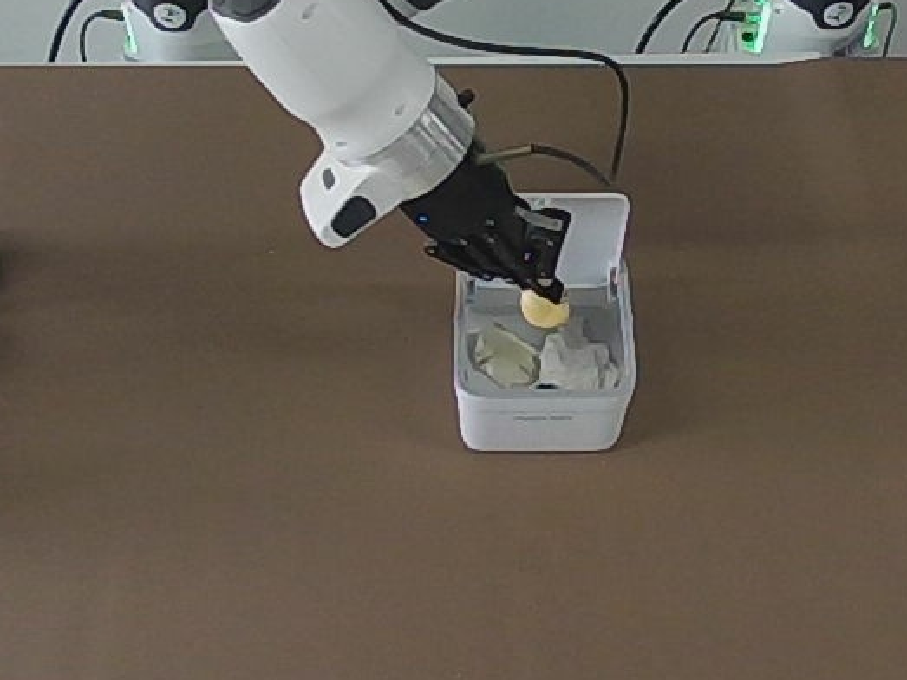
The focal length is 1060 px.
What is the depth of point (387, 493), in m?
0.929
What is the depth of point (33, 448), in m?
0.948
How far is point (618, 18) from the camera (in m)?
2.021
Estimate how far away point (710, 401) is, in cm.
99.1
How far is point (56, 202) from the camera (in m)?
1.110
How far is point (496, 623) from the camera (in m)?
0.867
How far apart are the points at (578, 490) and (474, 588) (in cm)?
12.6
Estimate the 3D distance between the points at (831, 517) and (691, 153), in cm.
42.9
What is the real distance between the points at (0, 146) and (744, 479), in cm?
85.2
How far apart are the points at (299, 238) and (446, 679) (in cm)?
46.9
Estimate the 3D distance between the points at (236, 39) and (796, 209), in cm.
69.2
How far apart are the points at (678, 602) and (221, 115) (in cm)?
71.6
